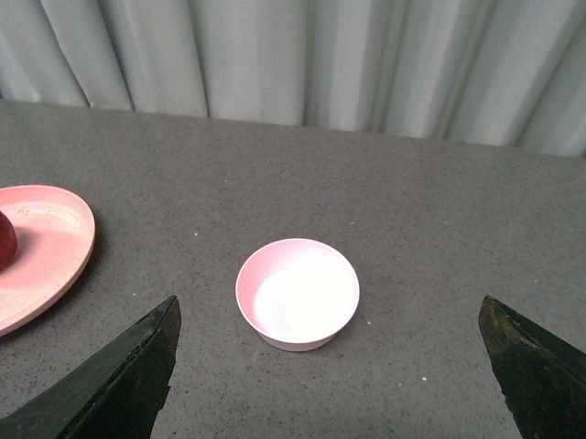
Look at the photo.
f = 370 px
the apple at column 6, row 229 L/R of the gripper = left
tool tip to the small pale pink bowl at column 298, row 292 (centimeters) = 30.4
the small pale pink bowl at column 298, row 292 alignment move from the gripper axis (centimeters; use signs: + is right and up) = [-0.4, -19.6]
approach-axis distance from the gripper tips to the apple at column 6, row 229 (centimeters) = 26.9
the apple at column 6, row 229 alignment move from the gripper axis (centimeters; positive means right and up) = [-32.9, -13.7]
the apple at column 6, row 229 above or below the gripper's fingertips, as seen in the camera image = above
